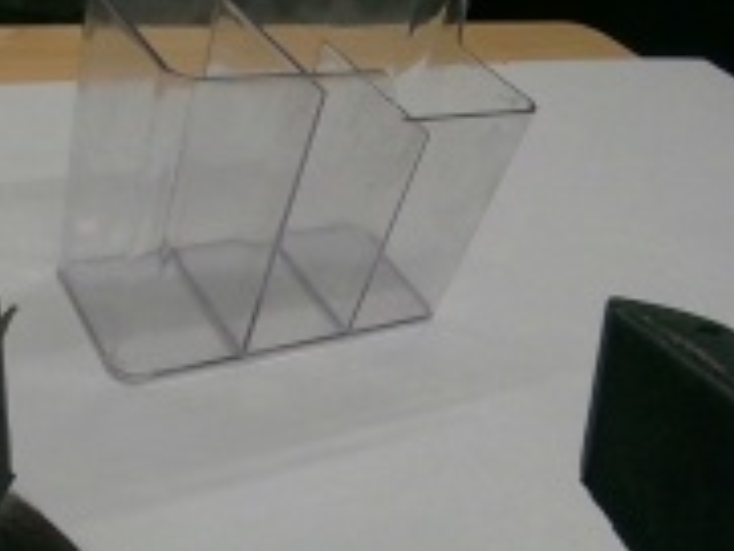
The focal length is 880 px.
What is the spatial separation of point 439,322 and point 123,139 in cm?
15.2

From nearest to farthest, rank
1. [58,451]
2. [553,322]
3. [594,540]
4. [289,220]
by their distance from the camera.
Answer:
1. [58,451]
2. [289,220]
3. [594,540]
4. [553,322]

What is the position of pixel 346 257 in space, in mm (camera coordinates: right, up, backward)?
(-7, 5, -274)

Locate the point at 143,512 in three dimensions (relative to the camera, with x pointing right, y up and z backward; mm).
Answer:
(-58, -62, -221)

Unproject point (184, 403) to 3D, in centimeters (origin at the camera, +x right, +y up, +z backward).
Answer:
(-5.5, -3.8, -25.8)

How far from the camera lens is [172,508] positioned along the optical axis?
0.740 feet

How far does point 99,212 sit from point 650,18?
39.76 inches

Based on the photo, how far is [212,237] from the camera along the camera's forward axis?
0.235m

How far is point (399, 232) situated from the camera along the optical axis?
0.922 ft

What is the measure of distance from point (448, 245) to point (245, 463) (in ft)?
0.339

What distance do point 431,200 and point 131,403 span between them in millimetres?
111

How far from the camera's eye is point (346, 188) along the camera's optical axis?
252 millimetres

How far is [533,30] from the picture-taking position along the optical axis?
706 mm

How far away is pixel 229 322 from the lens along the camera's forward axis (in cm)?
26.2

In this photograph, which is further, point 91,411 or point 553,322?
point 553,322

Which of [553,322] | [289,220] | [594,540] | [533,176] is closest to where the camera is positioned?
[289,220]

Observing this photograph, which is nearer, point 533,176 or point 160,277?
point 160,277

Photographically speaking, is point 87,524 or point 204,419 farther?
point 204,419

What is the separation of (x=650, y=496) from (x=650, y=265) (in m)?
0.343

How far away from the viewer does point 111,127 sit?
22.6cm

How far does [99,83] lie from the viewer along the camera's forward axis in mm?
229

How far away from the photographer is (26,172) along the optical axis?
1.061 feet

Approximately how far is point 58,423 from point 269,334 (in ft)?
0.241
